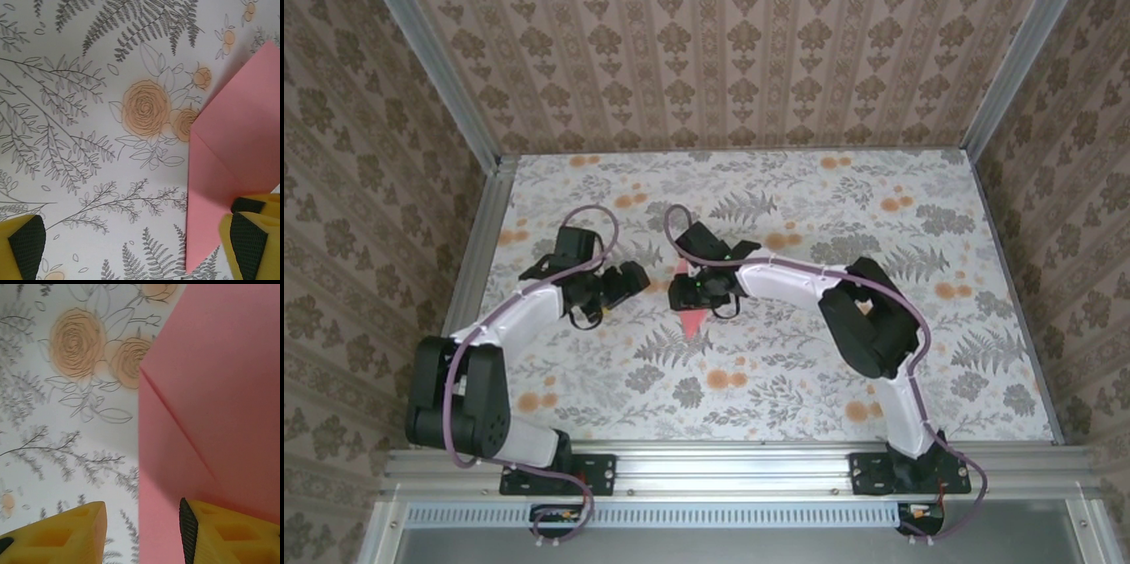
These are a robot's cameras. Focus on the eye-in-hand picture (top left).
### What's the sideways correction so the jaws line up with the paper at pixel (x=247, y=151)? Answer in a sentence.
The left/right displacement of the paper at pixel (x=247, y=151) relative to the tool tip is 3.7 inches right.

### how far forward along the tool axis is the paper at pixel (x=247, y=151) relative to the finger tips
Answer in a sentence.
The forward offset of the paper at pixel (x=247, y=151) from the gripper's fingertips along the gripper's pointing direction is 3.9 inches.

